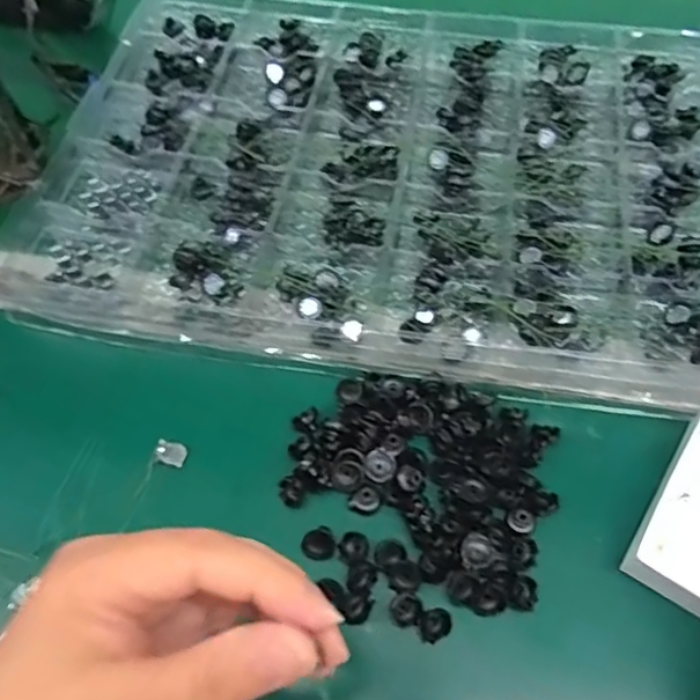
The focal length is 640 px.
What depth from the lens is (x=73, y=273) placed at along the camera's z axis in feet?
1.307

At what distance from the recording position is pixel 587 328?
364 mm

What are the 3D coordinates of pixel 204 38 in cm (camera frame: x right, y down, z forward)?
(-10.8, -23.4, 51.9)

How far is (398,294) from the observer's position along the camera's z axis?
1.251 ft

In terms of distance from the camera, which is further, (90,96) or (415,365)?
(90,96)

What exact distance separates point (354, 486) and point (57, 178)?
27.6 cm

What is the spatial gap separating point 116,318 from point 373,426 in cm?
17.0

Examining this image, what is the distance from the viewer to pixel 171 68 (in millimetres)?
498

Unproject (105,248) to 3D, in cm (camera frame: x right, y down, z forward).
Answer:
(-14.6, -6.0, 40.8)

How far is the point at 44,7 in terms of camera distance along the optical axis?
57.9cm

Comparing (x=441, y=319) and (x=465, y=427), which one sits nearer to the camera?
(x=465, y=427)

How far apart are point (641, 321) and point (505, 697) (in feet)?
0.873

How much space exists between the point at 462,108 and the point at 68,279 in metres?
0.285

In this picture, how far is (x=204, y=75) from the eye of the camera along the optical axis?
49.4cm

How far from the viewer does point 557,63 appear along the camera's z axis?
19.15 inches

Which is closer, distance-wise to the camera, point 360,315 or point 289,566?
point 289,566

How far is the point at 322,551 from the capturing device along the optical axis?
317mm

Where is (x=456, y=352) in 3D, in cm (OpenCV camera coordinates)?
(6.1, 0.3, 36.2)

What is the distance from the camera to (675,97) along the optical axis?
0.459 meters

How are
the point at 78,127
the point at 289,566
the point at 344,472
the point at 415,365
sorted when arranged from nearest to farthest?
the point at 289,566 < the point at 344,472 < the point at 415,365 < the point at 78,127

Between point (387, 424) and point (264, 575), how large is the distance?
0.569 feet

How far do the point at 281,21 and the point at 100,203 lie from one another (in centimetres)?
21.3

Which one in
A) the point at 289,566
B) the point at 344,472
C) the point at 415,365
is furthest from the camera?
the point at 415,365
